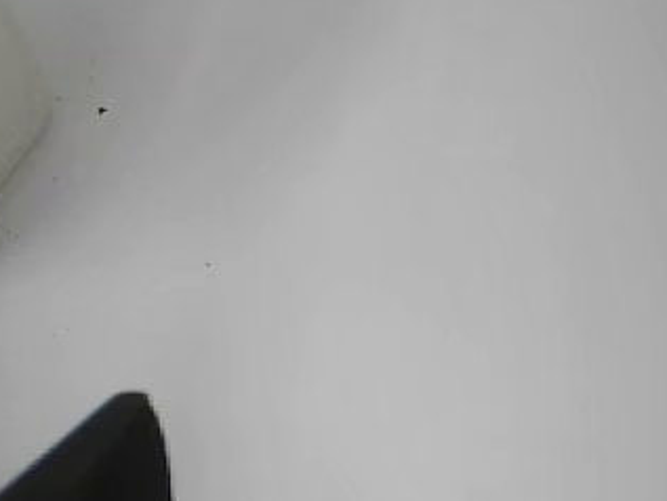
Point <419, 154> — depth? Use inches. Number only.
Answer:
16.6
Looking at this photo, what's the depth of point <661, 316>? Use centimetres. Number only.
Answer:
37.6
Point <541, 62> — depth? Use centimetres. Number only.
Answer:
44.9
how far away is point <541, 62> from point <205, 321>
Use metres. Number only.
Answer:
0.188
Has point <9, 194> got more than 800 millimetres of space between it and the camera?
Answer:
no
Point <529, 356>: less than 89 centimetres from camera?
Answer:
yes
